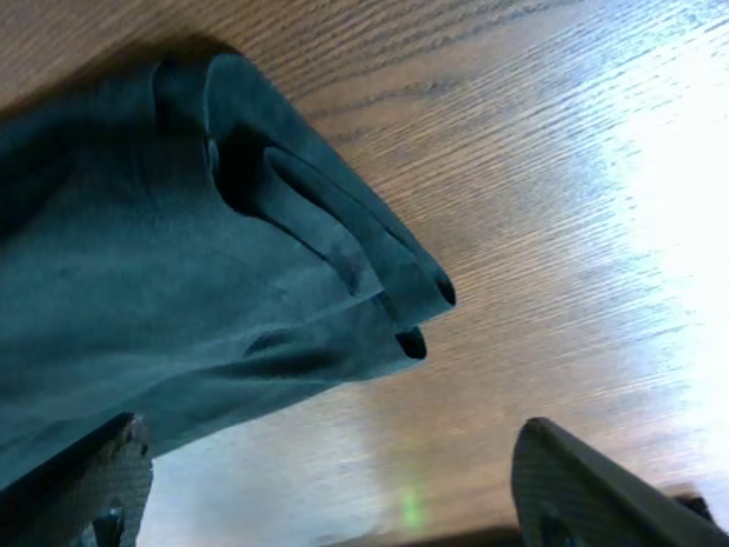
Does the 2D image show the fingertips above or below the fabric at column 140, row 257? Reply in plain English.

In the 2D image, the fingertips are below the fabric at column 140, row 257.

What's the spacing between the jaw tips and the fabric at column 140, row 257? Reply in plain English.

The fabric at column 140, row 257 sits 115 mm from the gripper's fingertips.

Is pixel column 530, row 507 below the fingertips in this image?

Yes.

